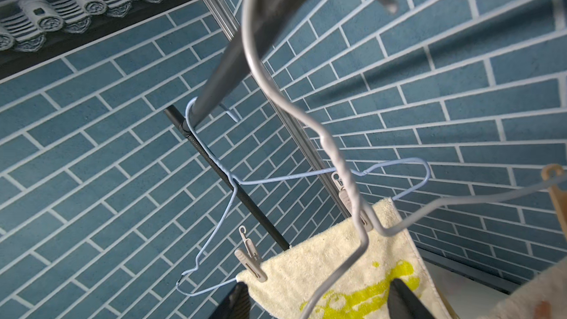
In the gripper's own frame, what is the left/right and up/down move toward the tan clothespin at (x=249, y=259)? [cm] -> left 8.8 centimetres, down 15.6 centimetres
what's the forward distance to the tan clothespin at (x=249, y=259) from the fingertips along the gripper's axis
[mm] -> 150 millimetres
